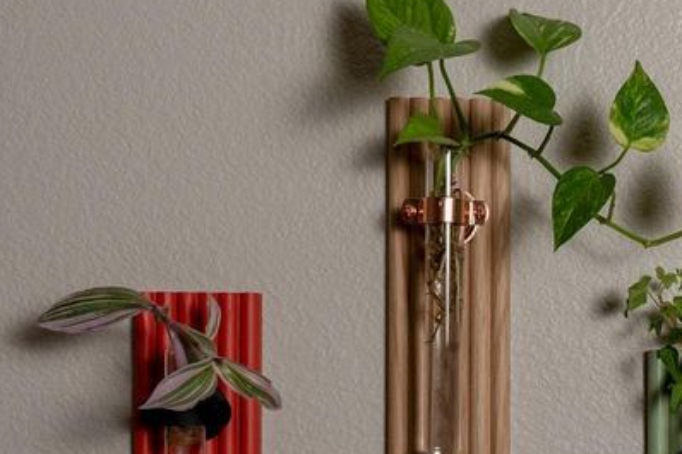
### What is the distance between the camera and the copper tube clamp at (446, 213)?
101.3 cm

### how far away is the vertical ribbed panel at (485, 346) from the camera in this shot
104.8 cm

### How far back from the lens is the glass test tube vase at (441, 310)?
102.7 cm

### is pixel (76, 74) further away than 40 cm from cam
Yes

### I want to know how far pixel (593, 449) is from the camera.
105.8 cm

